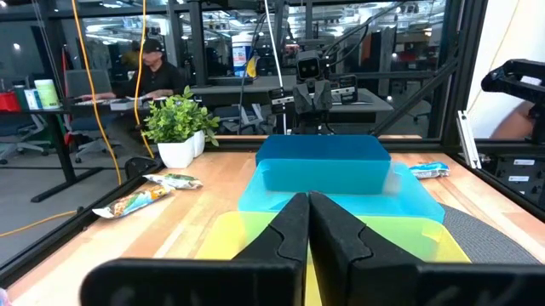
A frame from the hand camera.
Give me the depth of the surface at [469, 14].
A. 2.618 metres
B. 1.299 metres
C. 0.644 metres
C
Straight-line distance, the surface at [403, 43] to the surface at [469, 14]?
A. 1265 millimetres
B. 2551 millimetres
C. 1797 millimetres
B
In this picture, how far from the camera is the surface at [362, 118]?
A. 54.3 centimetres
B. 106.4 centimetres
B
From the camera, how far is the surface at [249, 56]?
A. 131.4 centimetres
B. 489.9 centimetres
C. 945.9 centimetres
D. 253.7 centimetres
A
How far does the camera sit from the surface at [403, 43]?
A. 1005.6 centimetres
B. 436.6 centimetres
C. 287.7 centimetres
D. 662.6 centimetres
C
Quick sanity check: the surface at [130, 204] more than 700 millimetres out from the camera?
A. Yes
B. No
B
